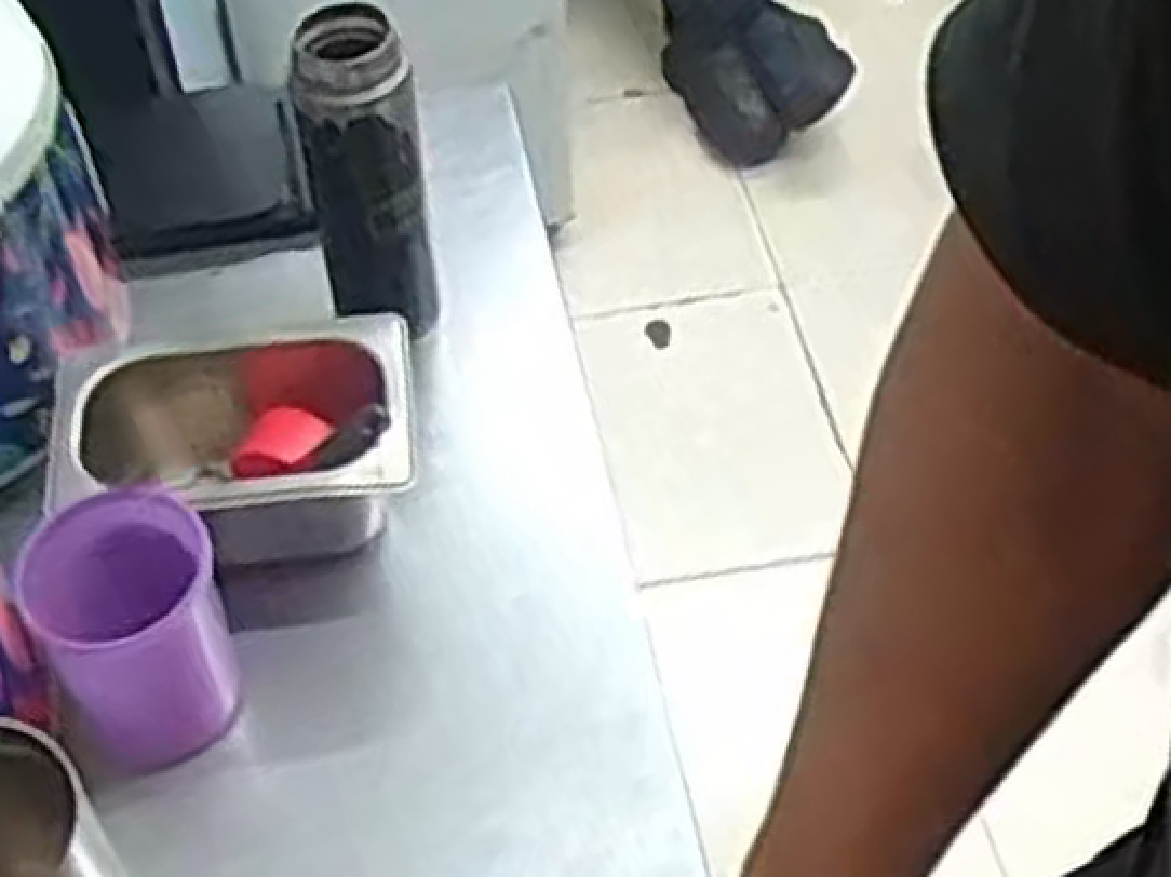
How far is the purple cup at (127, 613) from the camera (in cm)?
77.0
